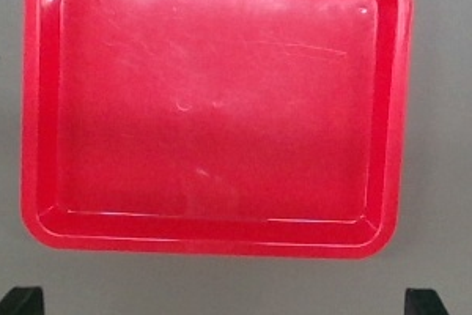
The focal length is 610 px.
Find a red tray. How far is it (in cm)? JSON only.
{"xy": [216, 96], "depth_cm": 55.7}
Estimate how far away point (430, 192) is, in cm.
58.0
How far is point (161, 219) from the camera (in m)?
0.561
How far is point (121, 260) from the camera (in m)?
0.567
